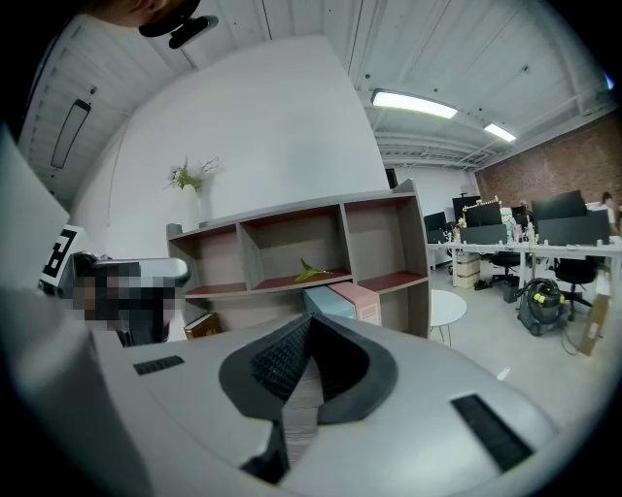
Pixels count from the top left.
larger camera distance the surface at (400,302) or the surface at (419,297): The surface at (400,302).
farther target (the surface at (377,124), the surface at (427,149)): The surface at (427,149).
pixel of the small round white table: (443,309)
